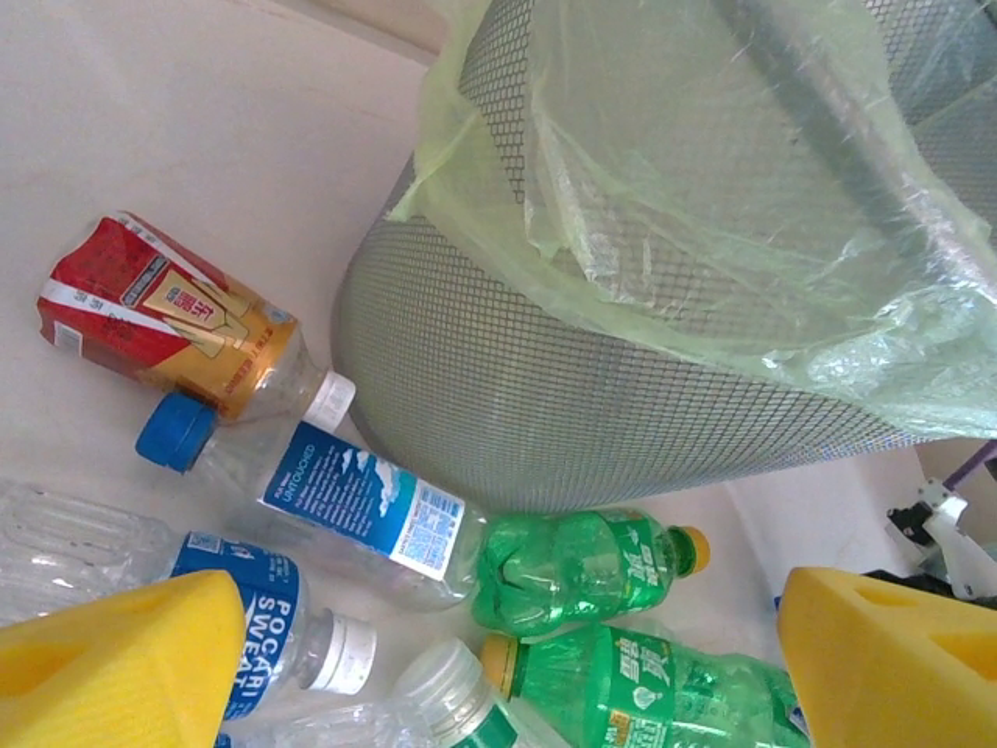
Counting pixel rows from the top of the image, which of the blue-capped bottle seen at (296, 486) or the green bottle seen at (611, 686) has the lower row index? the blue-capped bottle
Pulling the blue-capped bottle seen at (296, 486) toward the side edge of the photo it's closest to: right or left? left
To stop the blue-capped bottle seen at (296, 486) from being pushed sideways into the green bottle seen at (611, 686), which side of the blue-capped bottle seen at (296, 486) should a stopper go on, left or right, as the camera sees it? right
